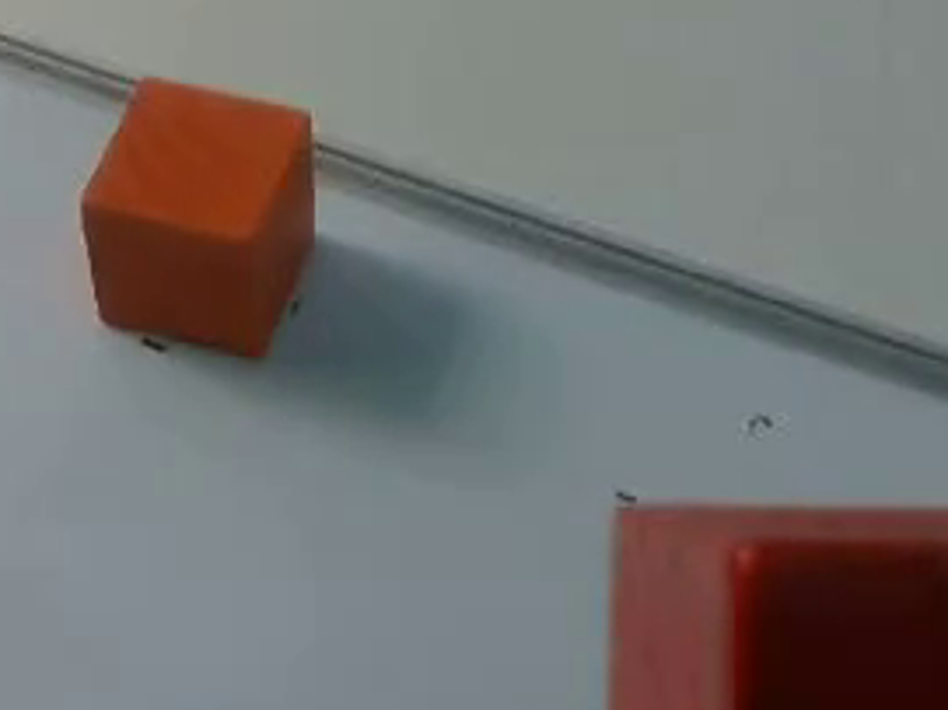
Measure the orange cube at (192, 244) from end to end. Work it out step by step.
Real span ≈ 6.7 cm
Endpoints: (172, 336), (225, 96)
Span in pixels = √((225 - 172)² + (336 - 96)²) = 246 px
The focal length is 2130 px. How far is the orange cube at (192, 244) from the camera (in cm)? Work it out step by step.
Distance = focal length × real span / span in pixels = 2130 × 6.7 / 246 = 58.0 cm
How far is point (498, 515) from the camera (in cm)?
56.2
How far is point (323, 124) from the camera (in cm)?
64.9
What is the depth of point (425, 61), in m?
0.662
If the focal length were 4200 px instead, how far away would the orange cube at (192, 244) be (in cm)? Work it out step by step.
Distance = focal length × real span / span in pixels = 4200 × 6.7 / 246 = 114.4 cm
